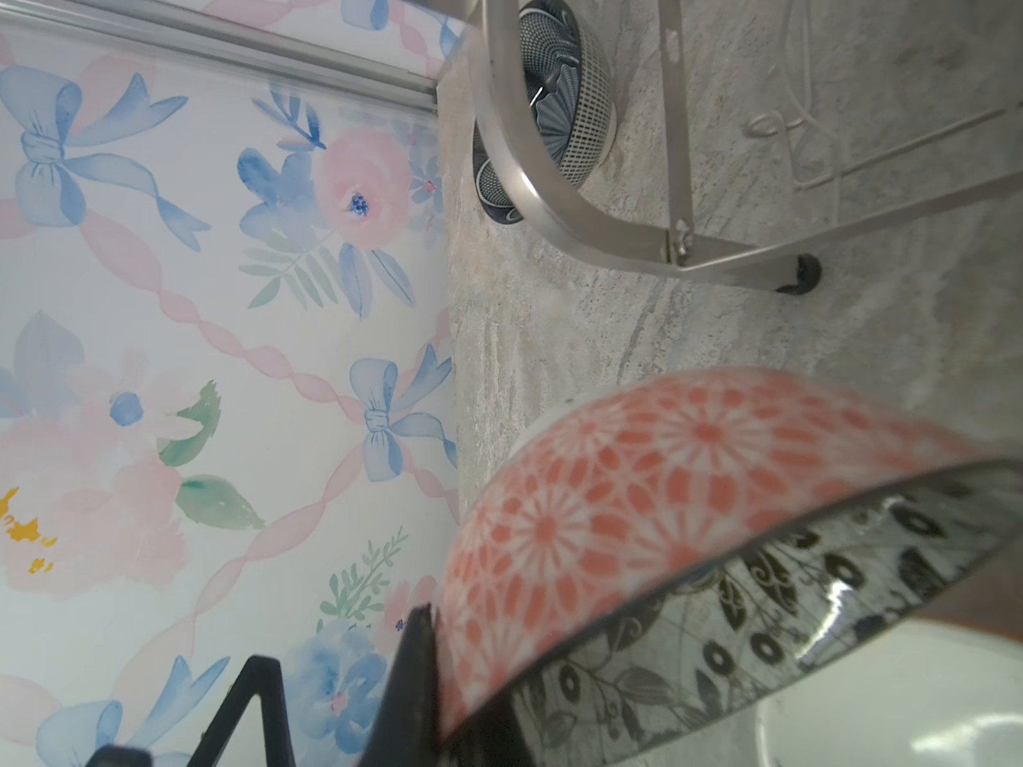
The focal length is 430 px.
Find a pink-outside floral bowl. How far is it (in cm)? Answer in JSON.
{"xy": [637, 518], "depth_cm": 5.3}
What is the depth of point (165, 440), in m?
0.44
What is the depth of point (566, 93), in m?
0.29
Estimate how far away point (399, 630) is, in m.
0.54
